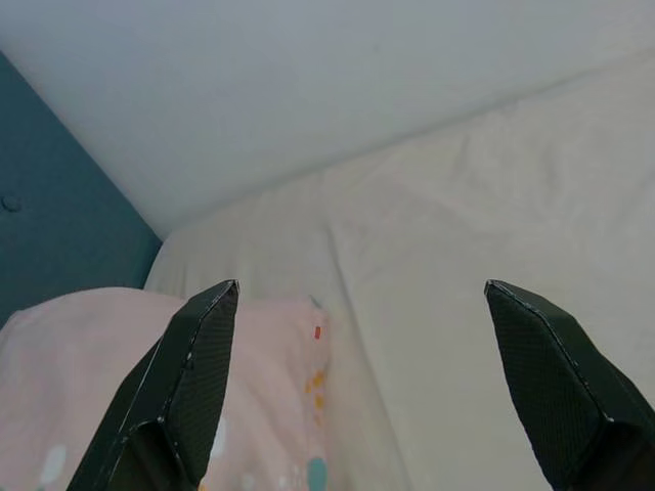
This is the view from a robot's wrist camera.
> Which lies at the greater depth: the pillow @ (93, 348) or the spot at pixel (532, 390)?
pillow @ (93, 348)
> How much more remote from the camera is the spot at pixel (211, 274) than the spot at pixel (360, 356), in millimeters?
233
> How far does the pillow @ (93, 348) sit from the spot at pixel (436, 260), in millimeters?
413
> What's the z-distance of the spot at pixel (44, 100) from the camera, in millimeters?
719
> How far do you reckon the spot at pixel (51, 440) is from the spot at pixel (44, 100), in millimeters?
642
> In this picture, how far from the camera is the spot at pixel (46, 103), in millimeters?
723
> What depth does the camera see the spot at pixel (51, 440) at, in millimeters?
306
